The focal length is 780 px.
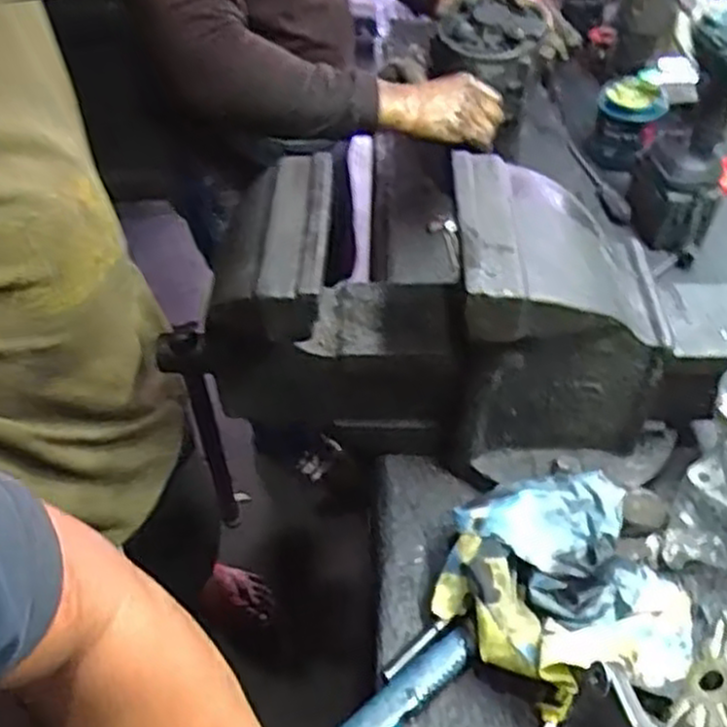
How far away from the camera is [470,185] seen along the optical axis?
0.688 m

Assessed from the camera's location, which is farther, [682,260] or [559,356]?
[682,260]

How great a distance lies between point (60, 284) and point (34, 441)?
5.85 inches

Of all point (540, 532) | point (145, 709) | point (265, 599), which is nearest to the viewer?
point (145, 709)

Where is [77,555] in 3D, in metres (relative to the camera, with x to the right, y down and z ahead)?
(-0.144, 0.096, 0.390)

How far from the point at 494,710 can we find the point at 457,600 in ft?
0.309

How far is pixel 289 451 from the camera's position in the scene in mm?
1781

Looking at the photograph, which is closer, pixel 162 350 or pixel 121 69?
pixel 162 350

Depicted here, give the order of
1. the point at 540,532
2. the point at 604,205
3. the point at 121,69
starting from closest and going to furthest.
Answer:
the point at 540,532 → the point at 121,69 → the point at 604,205

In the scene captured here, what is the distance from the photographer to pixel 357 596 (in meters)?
1.605

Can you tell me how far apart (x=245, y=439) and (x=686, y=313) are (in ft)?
3.878

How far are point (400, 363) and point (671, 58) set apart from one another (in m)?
0.767

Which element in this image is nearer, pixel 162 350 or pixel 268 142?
pixel 162 350

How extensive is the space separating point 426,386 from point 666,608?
283 millimetres

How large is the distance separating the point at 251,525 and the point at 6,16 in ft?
4.199

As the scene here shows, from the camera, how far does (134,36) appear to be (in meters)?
0.912

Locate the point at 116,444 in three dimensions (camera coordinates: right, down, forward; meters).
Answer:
(-0.241, 0.079, 0.757)

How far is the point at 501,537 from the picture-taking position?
67.2 centimetres

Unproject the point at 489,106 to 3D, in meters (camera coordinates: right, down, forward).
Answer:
(0.149, -0.304, 0.932)

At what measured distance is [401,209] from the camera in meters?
1.084

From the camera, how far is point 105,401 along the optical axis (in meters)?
0.727

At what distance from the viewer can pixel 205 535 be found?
104.3 centimetres

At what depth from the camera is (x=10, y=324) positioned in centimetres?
62.0
